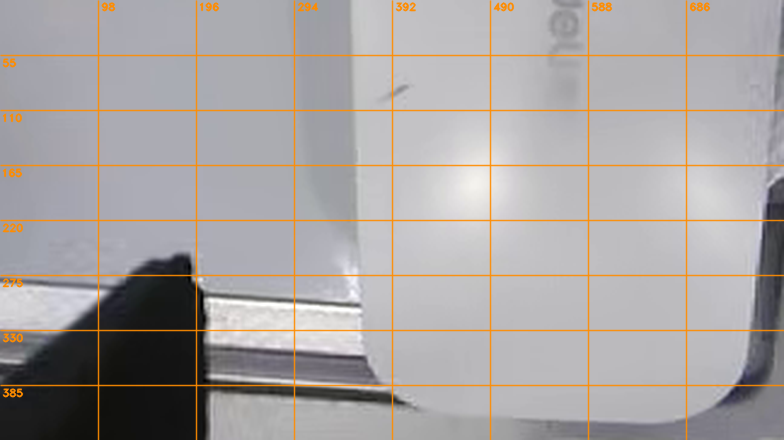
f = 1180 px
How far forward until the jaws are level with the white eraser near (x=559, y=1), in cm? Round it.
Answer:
5
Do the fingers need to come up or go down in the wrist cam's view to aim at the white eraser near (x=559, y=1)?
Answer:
up
